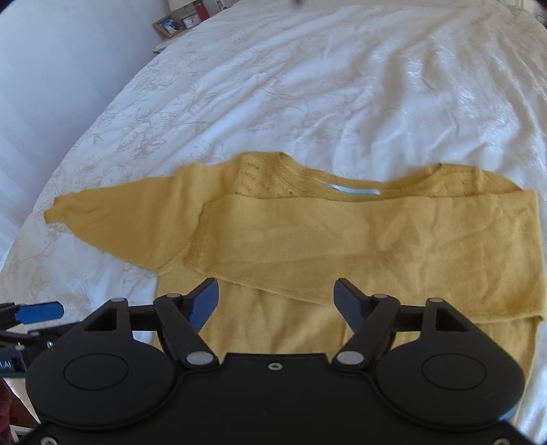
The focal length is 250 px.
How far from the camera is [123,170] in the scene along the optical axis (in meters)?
0.391

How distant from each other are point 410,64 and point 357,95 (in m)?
0.156

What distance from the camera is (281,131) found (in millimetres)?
320

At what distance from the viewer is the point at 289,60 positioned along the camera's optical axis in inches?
16.84

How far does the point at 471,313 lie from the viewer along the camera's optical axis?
0.534 ft

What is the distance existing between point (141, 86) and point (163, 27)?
1.158m

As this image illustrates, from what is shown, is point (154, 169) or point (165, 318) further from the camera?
point (154, 169)

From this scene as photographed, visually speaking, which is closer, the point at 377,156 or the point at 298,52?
the point at 377,156

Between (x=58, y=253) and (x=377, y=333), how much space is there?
50.8 cm

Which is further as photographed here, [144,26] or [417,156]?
[144,26]

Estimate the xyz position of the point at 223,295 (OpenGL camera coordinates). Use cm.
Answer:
(-5.2, -6.9, -23.8)

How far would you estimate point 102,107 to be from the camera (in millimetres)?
1070

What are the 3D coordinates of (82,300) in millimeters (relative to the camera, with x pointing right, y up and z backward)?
(-285, -110, -279)

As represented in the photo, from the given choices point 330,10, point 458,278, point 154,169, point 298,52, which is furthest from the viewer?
point 330,10

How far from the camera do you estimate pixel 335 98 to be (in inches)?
13.05

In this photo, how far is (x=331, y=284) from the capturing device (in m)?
0.212

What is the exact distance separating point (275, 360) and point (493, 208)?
0.263 m

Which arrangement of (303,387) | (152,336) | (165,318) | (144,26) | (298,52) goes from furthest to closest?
(144,26) > (298,52) > (152,336) > (165,318) > (303,387)

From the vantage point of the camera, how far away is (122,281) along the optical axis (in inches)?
10.76

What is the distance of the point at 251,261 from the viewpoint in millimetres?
243

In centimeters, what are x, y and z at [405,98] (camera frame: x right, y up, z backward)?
(17.8, 17.6, -28.9)

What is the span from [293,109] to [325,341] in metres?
0.301

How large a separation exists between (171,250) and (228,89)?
31.7 centimetres
